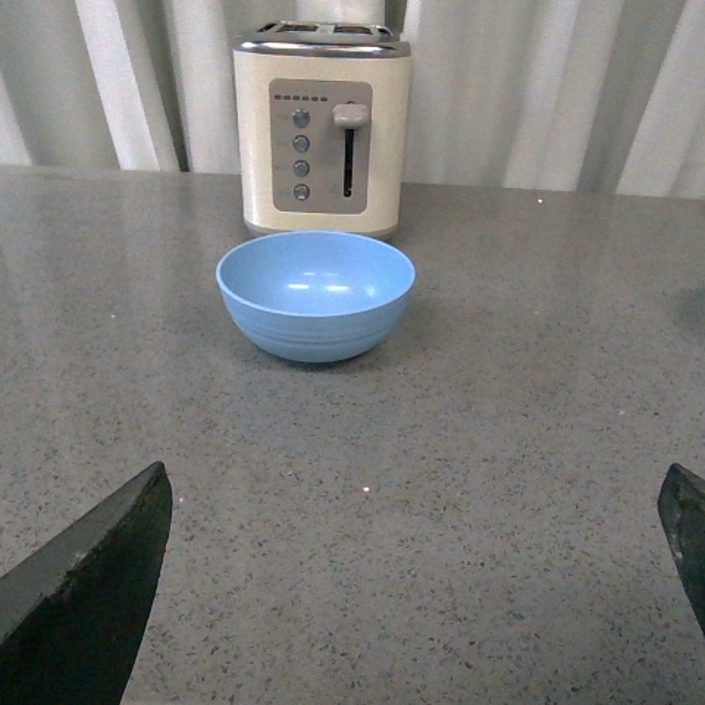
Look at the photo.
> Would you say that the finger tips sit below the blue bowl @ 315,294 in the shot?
yes
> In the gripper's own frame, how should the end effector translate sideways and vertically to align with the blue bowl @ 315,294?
4.0 cm left / 12.2 cm down
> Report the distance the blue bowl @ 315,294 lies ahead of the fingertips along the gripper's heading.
36.1 cm
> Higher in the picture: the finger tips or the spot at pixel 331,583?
the finger tips
